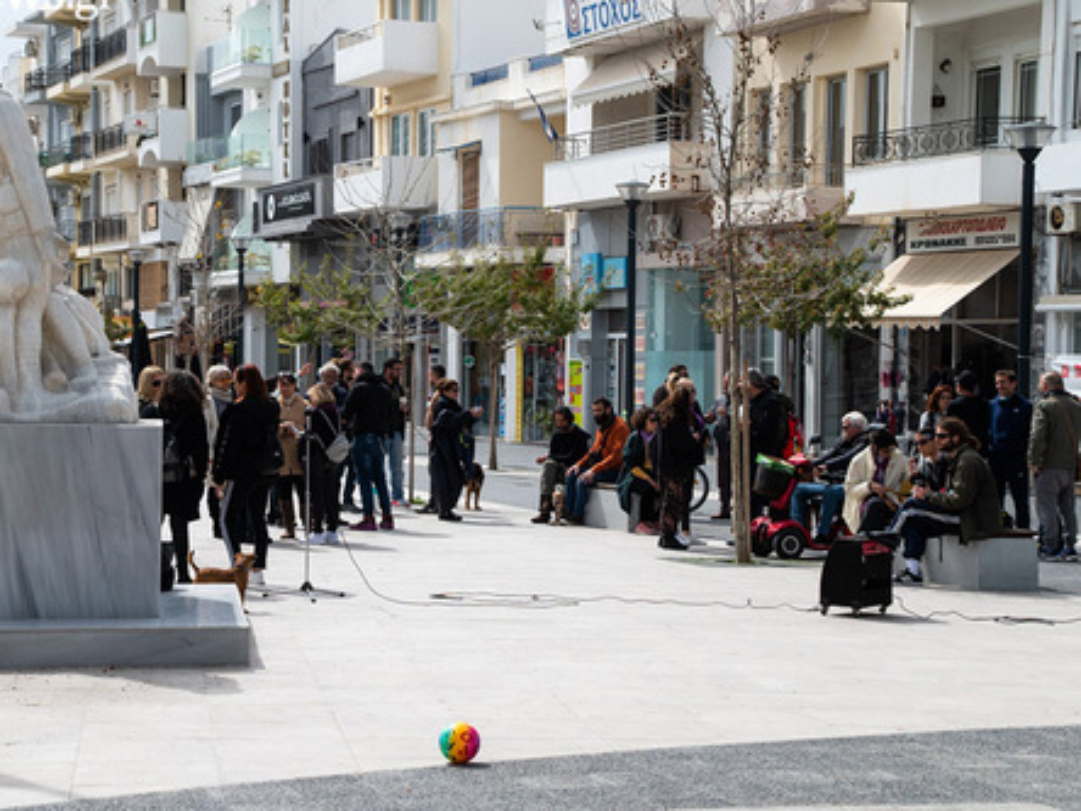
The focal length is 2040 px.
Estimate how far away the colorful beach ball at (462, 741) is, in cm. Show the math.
Edge pixels: (459, 721), (459, 765)
Physical size ≈ 18.6 cm
Size in the image = 765 - 721 = 44 px
Depth = focal length * physical size / size in the image = 2040 * 18.6 / 44 = 862.4 cm
